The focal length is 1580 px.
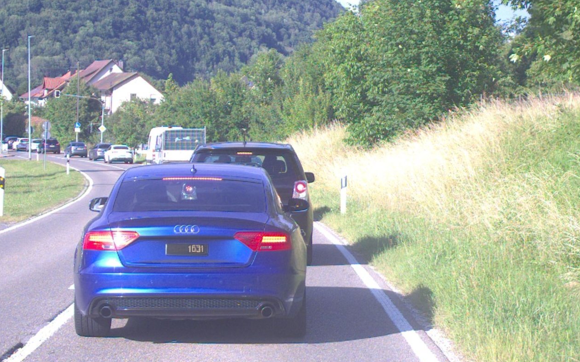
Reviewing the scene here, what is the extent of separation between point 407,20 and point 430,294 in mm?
40650

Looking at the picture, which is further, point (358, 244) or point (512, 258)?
point (358, 244)

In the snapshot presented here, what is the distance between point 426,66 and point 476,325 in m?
43.5

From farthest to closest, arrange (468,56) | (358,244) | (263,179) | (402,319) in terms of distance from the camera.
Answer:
(468,56)
(358,244)
(402,319)
(263,179)

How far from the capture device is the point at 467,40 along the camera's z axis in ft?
183

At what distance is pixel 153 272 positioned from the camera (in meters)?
11.6

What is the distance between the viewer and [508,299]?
14042mm

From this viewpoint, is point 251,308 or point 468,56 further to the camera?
point 468,56

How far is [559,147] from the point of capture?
114 feet

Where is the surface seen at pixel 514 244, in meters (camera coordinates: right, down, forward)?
(2.71, 0.77, 19.08)

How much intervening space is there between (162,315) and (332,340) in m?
1.70

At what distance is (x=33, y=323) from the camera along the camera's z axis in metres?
13.7

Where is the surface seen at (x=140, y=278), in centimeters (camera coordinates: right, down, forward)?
(-109, 71, 1159)

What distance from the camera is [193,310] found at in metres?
11.5

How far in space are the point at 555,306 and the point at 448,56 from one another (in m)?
41.1

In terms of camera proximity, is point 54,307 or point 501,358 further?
point 54,307

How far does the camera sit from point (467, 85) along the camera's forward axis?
56.4 meters

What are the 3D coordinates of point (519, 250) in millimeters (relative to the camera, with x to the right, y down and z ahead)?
(2713, 812, 18703)

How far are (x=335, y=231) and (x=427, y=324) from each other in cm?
1524

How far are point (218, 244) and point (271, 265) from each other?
418 mm

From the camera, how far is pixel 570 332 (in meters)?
11.6

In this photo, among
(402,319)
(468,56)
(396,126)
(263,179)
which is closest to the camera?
(263,179)

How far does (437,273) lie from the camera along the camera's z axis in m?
16.7
